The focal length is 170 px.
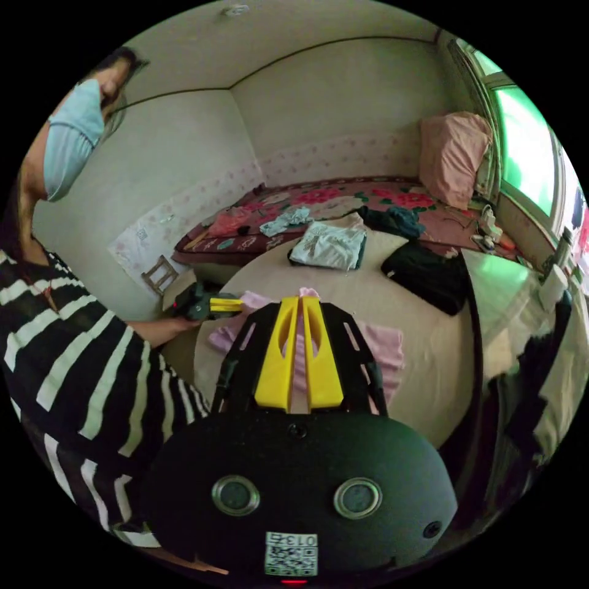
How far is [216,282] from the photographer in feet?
5.56

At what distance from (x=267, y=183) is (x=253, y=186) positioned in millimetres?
272

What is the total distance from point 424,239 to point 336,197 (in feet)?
3.05

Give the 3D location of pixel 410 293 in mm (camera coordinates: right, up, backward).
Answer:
(333, 19, -437)

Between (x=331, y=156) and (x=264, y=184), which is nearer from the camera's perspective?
(x=331, y=156)

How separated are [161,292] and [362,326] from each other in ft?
6.05

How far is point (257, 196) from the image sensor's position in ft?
7.06

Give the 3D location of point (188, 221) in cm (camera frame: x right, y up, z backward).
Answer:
(-120.5, 88.3, -160.0)

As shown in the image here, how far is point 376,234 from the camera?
0.67 m

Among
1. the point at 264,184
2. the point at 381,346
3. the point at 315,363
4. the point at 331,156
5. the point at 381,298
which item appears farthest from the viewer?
the point at 264,184

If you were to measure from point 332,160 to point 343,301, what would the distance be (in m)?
2.13

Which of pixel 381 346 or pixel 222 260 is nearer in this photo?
pixel 381 346

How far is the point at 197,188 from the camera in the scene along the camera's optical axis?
61.55 inches

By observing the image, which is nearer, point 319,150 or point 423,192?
point 423,192

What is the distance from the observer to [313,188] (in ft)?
5.57

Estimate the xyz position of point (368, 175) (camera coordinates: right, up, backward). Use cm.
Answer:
(86.1, 147.7, -163.7)

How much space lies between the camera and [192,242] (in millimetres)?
1536

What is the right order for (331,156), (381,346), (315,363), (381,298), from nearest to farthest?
(315,363) < (381,346) < (381,298) < (331,156)

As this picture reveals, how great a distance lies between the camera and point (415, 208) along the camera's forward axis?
0.88 meters

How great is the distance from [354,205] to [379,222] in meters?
0.47

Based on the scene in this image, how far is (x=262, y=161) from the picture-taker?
2.06 m

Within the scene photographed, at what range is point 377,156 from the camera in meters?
1.42

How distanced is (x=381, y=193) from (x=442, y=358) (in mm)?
1385
